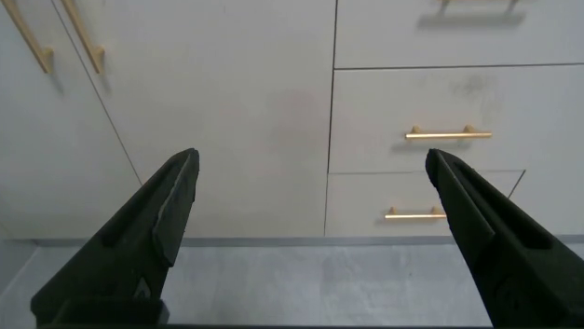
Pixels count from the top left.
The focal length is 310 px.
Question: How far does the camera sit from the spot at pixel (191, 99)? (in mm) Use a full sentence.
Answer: The spot at pixel (191, 99) is at a depth of 480 mm.

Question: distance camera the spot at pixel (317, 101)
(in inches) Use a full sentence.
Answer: Along the camera's viewing axis, the spot at pixel (317, 101) is 18.8 in out.

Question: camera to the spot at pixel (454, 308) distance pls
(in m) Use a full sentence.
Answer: From the lens, the spot at pixel (454, 308) is about 0.677 m away.

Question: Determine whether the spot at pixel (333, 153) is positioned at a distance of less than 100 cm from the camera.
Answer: yes

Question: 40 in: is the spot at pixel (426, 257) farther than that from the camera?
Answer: no

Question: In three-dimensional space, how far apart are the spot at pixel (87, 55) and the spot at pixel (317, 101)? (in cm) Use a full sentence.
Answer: Going straight from the spot at pixel (87, 55) to the spot at pixel (317, 101) covers 34.8 cm.

